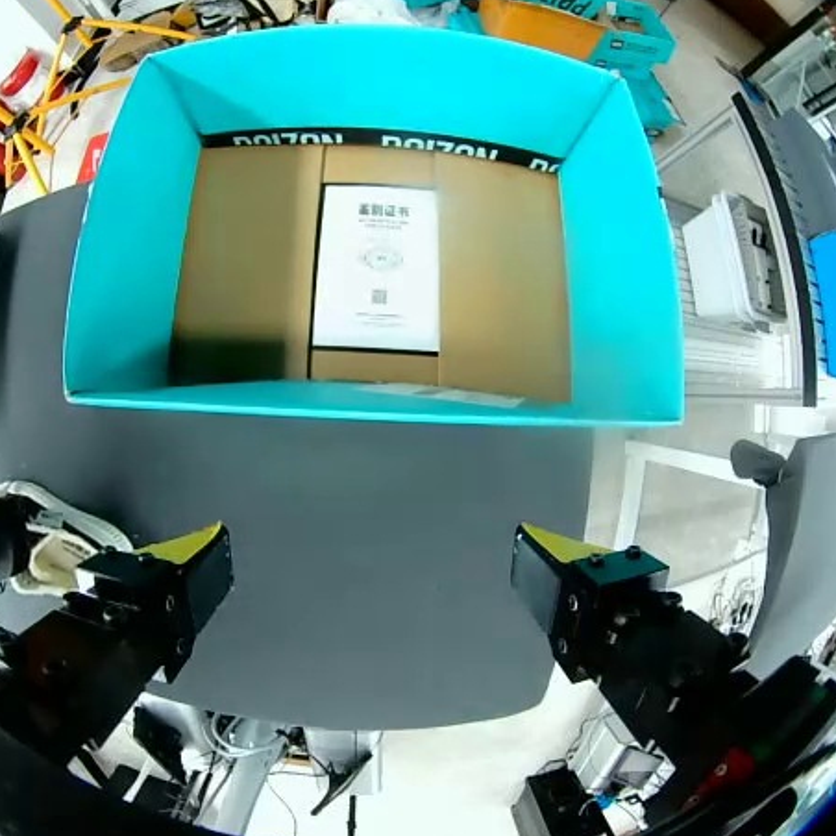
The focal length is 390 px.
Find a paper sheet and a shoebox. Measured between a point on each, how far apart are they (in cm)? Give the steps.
Paper sheet: at (378, 263), depth ≈ 34.6 cm
Shoebox: at (605, 235), depth ≈ 27.4 cm
Offset across the image ≈ 19.6 cm
Depth offset = 34.6 - 27.4 = 7.2 cm
Total distance = √(offset across the image² + depth offset²) = √(19.6² + 7.2²) = 20.9 cm
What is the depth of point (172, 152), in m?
0.276
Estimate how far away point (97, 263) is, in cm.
20.9
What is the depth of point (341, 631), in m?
0.353
